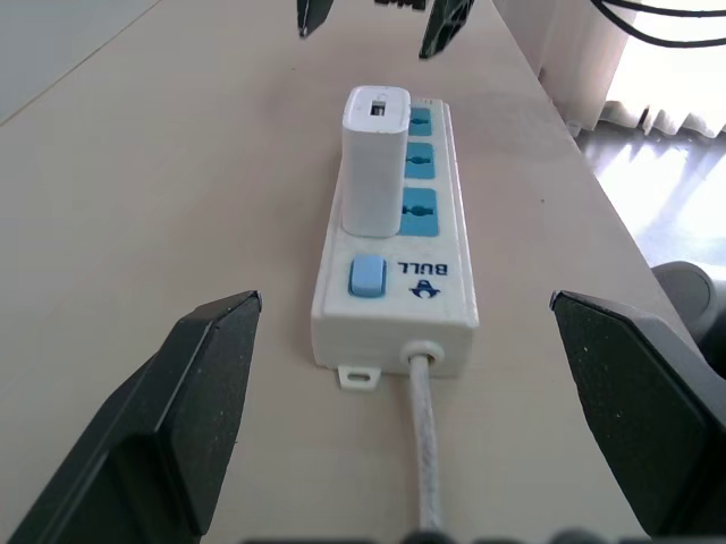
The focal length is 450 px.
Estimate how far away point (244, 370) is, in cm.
9.1
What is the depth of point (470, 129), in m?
0.31
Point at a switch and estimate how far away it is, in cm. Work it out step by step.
Location: (365, 277)
Edges: (350, 275), (385, 277)
Size in pixels = √((385 − 350)² + (277 − 275)²) = 35 px
Actual size ≈ 1.2 cm
Distance from the camera = focal length × actual size ÷ size in pixels = 450 × 1.2 ÷ 35 = 15.4 cm
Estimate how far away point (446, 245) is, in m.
0.18
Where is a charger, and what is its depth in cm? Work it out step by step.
Location: (374, 160)
Edges: (369, 235), (378, 86)
Size in pixels = √((378 − 369)² + (235 − 86)²) = 149 px
Actual size ≈ 5.6 cm
Distance from the camera = focal length × actual size ÷ size in pixels = 450 × 5.6 ÷ 149 = 16.9 cm
